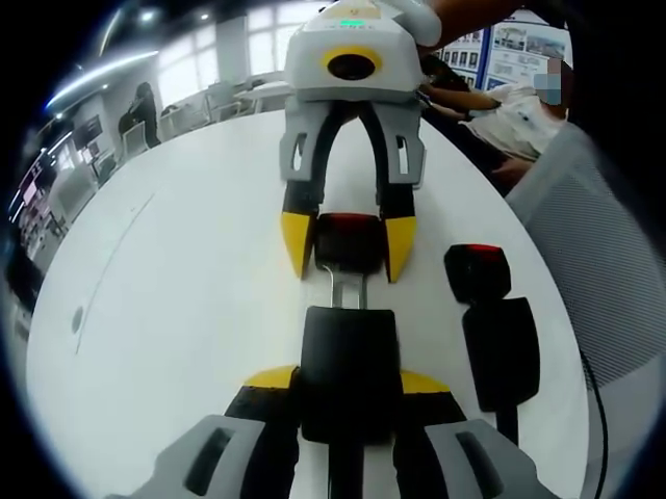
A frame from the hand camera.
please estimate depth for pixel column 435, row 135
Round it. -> 41 centimetres from the camera.
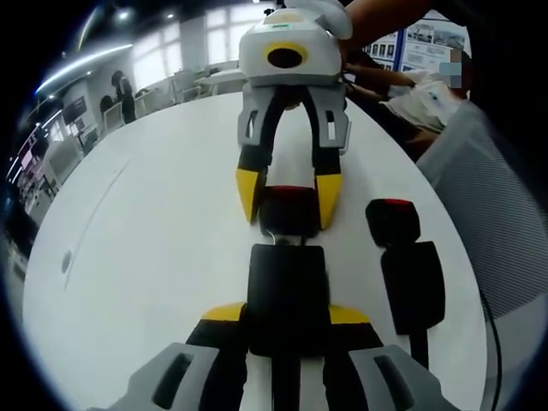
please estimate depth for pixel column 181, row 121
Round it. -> 37 centimetres from the camera.
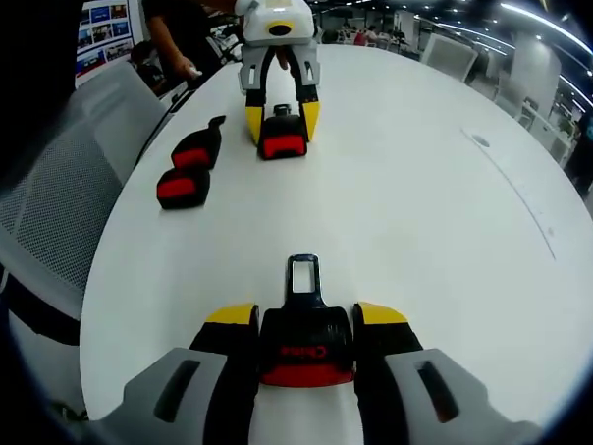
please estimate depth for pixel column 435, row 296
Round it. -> 12 centimetres from the camera.
